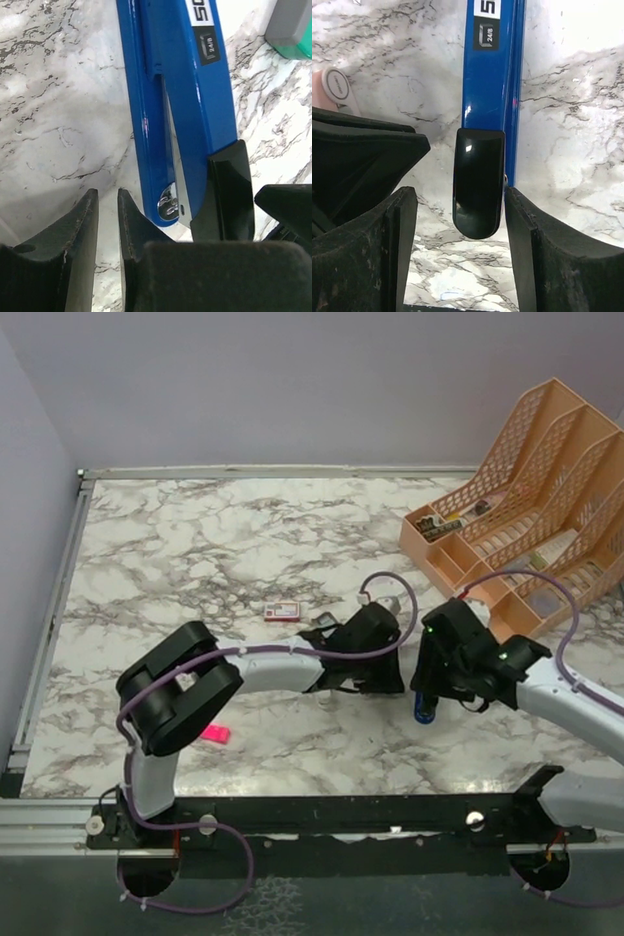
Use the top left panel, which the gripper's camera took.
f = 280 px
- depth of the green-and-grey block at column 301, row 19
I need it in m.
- approximately 0.200 meters
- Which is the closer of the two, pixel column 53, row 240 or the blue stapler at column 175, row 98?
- pixel column 53, row 240
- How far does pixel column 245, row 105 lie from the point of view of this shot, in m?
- approximately 0.226 meters
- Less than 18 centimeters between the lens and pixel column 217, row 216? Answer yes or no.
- yes
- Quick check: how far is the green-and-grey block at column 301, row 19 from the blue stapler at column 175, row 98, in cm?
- approximately 12.7 centimeters
